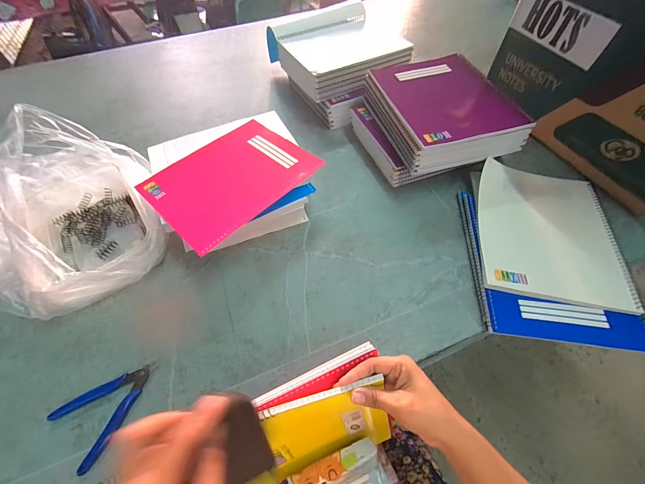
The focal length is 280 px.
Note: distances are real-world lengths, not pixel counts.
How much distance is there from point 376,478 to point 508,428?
108.7cm

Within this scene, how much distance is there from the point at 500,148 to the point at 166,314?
24.00 inches

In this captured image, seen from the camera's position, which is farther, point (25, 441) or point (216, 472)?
point (25, 441)

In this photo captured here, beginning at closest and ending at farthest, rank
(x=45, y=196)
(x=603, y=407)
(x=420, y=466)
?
(x=420, y=466)
(x=45, y=196)
(x=603, y=407)

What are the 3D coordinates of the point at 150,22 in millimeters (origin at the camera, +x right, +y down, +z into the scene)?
(-1287, -1636, 2086)

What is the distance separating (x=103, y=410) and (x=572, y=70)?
0.92 meters

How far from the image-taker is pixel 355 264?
45.2 centimetres

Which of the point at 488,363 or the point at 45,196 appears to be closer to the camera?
the point at 45,196

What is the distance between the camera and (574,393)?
43.16 inches

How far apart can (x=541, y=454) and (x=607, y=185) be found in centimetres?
118.1

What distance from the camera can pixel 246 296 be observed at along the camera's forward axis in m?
0.43

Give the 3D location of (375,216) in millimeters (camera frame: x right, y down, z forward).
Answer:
(95, -46, 501)

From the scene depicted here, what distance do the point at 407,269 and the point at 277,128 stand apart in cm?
35.2

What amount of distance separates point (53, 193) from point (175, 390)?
1.429ft

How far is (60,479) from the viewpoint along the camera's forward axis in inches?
12.69

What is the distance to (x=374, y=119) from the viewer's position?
56.6 centimetres

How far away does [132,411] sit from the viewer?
1.156 feet

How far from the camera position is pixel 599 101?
50.6 cm

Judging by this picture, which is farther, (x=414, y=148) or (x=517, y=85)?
(x=517, y=85)

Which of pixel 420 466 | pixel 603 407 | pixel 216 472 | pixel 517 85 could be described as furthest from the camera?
pixel 603 407

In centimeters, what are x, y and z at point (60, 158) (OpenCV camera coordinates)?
(-48.0, -15.2, 51.1)

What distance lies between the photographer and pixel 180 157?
50.0cm

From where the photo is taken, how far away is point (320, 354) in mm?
379
